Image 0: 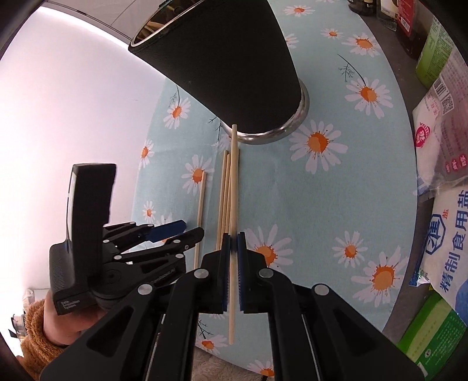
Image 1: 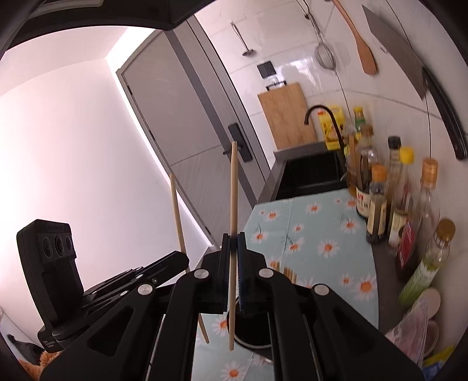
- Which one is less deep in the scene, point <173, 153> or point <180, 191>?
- Point <173, 153>
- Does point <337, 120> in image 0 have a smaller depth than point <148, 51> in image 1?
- Yes
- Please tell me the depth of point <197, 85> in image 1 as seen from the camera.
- 1044 mm
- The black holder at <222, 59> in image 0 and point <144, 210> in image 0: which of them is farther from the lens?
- Point <144, 210> in image 0
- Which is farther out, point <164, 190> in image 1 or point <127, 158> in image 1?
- Point <164, 190> in image 1
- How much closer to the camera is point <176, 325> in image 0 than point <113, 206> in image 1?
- 1126 mm
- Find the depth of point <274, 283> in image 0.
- 72 mm
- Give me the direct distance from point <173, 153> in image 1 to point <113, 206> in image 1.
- 678 mm
